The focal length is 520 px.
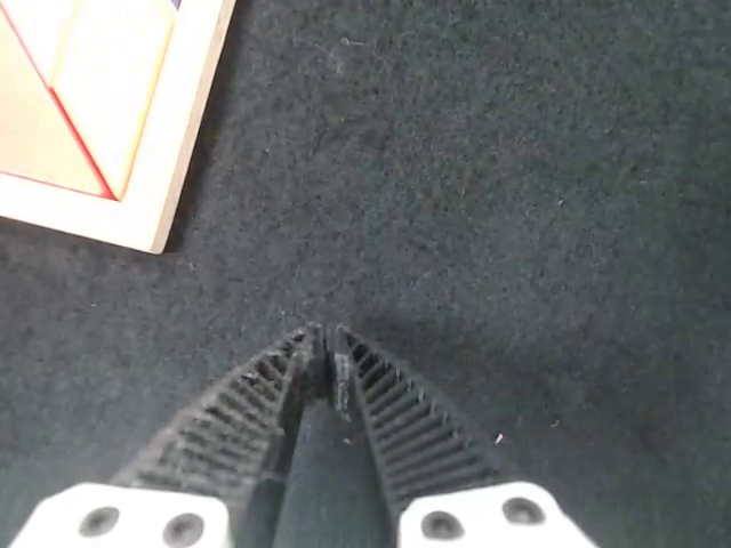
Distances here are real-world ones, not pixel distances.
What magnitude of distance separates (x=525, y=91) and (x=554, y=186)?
2.8 centimetres

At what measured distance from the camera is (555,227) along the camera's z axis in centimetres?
14.4

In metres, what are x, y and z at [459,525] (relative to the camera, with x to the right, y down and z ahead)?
(0.014, 0.037, 0.074)

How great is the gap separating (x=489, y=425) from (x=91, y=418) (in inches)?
4.29

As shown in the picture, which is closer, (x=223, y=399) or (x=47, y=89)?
(x=223, y=399)

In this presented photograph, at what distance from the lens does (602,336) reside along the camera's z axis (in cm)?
14.3

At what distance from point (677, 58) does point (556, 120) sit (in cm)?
4.0

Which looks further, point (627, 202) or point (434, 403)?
point (627, 202)

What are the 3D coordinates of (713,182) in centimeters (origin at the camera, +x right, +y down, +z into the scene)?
(9.9, -2.4, 14.6)

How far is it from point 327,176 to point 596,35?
0.086 metres

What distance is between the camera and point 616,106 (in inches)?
5.76

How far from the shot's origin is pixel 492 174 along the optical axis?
0.143m

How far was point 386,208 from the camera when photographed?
141 mm

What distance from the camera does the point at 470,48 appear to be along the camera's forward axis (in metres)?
0.146

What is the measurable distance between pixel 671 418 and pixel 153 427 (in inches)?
5.58

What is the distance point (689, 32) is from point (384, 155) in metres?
0.095

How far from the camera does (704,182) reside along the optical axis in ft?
0.478

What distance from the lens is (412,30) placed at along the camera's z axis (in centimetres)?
14.5

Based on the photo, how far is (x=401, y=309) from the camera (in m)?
0.141

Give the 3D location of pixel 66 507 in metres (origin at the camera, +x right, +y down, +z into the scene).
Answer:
(-0.042, 0.034, 0.074)
